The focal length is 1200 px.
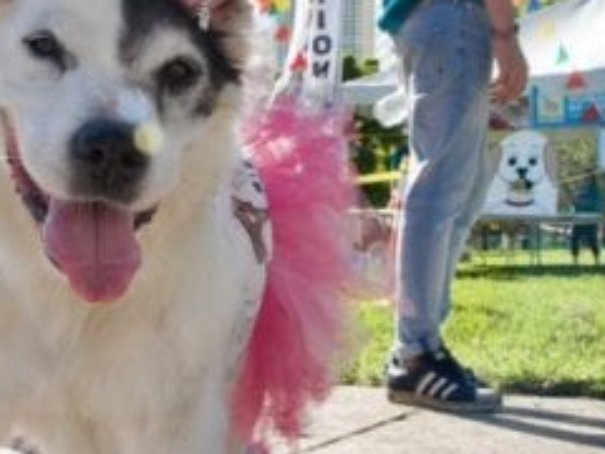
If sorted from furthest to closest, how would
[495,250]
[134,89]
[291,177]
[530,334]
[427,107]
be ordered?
1. [495,250]
2. [530,334]
3. [427,107]
4. [291,177]
5. [134,89]

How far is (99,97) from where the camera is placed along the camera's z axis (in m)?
1.84

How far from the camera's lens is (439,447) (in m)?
3.67

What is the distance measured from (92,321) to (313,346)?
2.37 ft

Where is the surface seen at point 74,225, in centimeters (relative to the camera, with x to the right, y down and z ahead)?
(-36, 0, 185)

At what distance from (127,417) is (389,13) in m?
2.77

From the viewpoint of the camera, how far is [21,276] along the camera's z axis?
1936mm

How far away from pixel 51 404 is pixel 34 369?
2.6 inches

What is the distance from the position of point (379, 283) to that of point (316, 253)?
92 centimetres

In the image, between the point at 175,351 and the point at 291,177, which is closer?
the point at 175,351

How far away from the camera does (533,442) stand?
149 inches

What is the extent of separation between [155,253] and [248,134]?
0.84 m

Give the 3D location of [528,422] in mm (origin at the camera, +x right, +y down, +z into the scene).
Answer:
(756, 658, 4164)

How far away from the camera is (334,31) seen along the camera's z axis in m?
9.79

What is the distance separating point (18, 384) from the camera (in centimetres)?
190

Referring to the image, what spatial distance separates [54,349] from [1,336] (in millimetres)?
90

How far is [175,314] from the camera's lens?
1.96m

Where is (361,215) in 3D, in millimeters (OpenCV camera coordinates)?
(158, -32, 3292)

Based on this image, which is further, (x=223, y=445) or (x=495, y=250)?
(x=495, y=250)

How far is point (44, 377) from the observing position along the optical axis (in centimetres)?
190

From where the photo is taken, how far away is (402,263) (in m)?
4.30

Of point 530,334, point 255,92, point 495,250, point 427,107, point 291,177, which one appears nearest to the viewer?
point 255,92
